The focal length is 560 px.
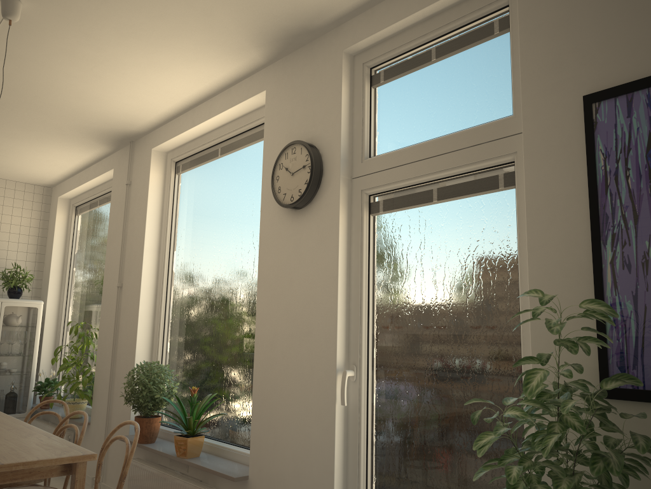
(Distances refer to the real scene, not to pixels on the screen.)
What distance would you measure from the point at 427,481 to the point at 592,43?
5.88 feet

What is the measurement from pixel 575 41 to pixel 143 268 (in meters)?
3.46

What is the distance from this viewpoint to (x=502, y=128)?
7.42 feet

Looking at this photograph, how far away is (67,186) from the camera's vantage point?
608 cm

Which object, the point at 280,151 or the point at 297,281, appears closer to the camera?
the point at 297,281

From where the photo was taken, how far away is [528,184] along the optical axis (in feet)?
6.74

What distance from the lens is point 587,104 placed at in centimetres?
191

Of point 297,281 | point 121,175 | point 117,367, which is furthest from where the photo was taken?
point 121,175

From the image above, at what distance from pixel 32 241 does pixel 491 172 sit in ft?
18.3

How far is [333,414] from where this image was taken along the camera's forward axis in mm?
2638

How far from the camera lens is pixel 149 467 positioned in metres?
3.67

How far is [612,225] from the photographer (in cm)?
180

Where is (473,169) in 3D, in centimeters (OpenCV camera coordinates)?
(62, -30, 237)

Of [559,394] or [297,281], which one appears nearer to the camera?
[559,394]

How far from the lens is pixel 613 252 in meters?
1.79

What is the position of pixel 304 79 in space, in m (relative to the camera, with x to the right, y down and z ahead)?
(-0.12, -0.90, 3.16)

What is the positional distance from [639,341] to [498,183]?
829 millimetres

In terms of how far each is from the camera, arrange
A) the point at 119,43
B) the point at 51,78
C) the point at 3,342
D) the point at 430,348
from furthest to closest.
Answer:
the point at 3,342, the point at 51,78, the point at 119,43, the point at 430,348

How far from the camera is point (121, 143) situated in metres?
4.91

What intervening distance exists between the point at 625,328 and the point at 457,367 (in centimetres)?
74

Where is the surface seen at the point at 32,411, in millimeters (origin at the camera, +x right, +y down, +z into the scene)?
(-1945, 1134, 3737)

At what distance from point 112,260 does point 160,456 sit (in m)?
1.81

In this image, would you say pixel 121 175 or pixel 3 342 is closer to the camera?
pixel 121 175
